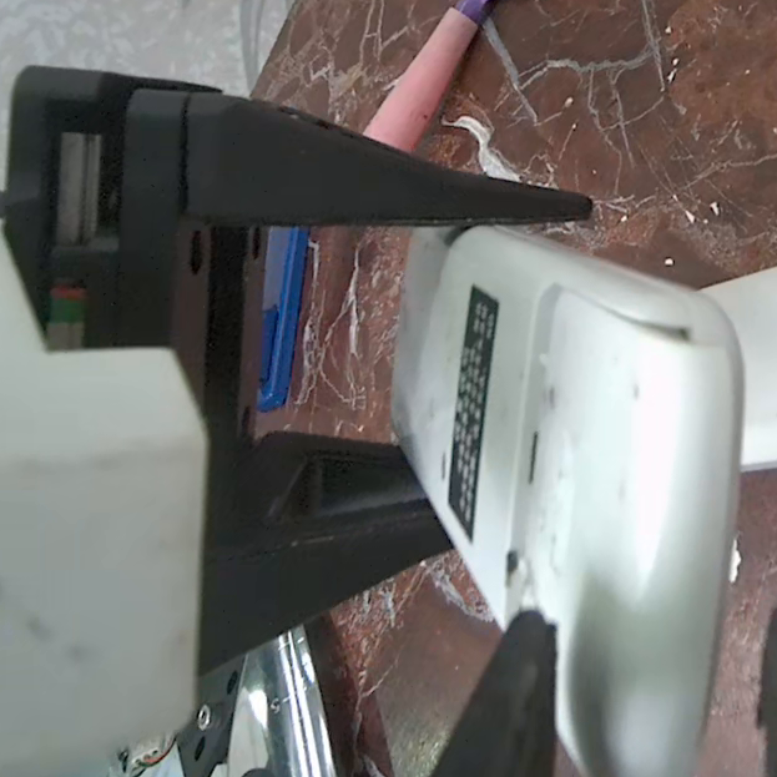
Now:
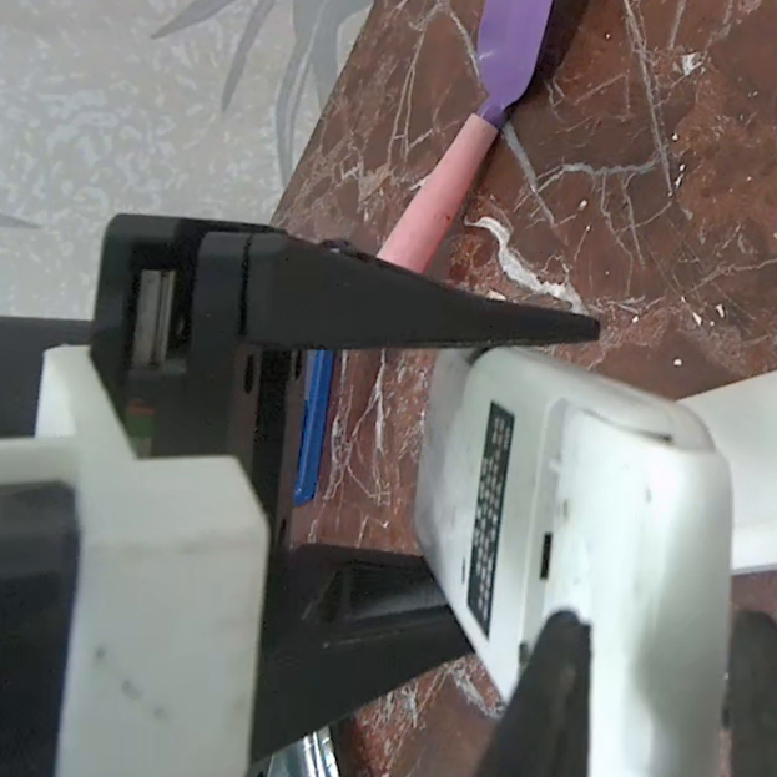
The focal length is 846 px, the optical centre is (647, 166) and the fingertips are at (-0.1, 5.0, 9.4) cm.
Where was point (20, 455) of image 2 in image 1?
out of view
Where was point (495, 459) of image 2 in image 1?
[477, 349]
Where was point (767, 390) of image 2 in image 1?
[766, 287]
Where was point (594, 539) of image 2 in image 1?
[579, 433]
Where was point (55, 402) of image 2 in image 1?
out of view
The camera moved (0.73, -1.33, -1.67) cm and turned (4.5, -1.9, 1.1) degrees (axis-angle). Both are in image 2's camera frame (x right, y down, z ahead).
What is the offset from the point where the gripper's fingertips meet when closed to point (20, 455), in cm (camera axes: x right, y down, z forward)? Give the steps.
In image 1: out of view, so can't triangulate
Estimated depth ≈ 11.4 cm
Right of the camera ≈ -8.5 cm
Down from the camera ≈ 3.6 cm
Offset = (right, down, depth) − fingertips = (-8.5, 3.6, 11.4) − (-0.1, 5.0, 9.4) = (-8.4, -1.4, 2.0) cm
Is that point where the fingertips would close? no
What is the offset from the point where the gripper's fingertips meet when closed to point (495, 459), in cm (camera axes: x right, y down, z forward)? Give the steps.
In image 1: (477, 349)
Lens distortion: small, but non-square pixels can throw off triangulation
Estimated depth ≈ 16.2 cm
Right of the camera ≈ -2.9 cm
Down from the camera ≈ 5.2 cm
Offset = (right, down, depth) − fingertips = (-2.9, 5.2, 16.2) − (-0.1, 5.0, 9.4) = (-2.8, 0.2, 6.8) cm
Is that point where the fingertips would close? no
